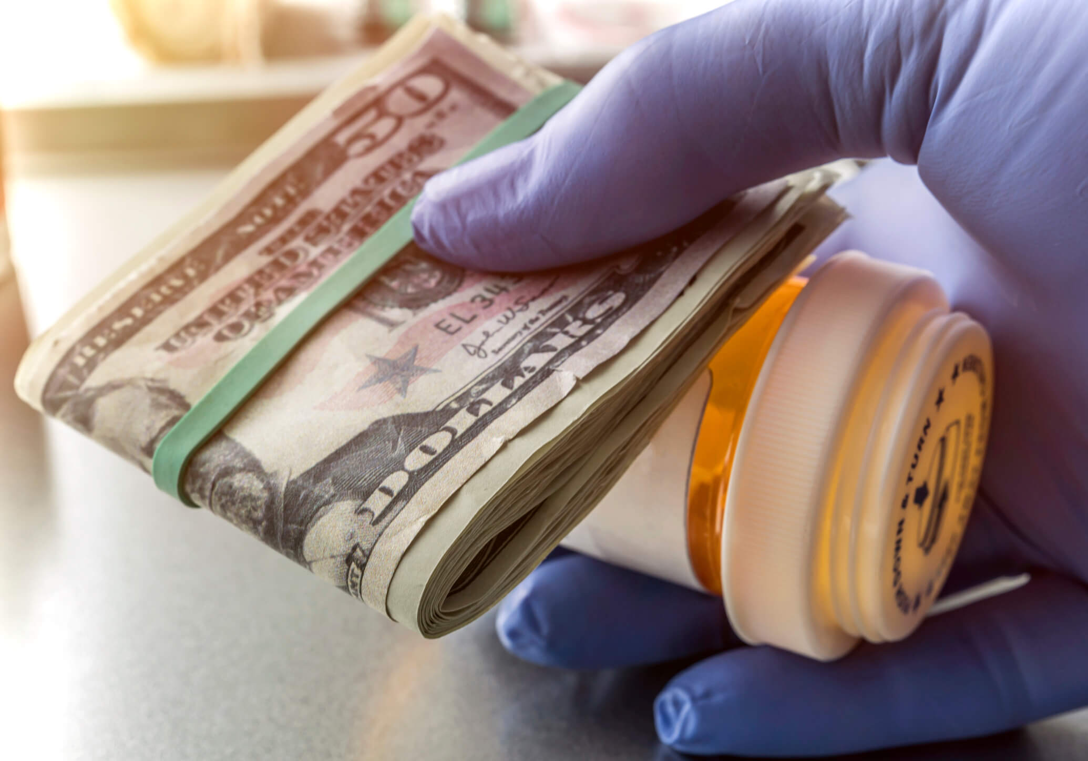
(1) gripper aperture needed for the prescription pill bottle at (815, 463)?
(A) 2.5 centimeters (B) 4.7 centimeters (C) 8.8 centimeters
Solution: B
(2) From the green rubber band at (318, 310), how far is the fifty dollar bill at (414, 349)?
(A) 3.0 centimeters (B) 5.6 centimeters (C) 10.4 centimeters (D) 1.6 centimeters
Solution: D
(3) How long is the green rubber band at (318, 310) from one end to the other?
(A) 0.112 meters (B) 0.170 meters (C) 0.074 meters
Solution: C
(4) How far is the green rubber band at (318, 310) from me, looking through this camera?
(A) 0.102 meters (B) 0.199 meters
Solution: B
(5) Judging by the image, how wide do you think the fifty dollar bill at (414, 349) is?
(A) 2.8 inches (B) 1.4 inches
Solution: A
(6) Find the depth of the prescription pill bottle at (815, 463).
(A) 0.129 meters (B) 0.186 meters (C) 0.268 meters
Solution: B
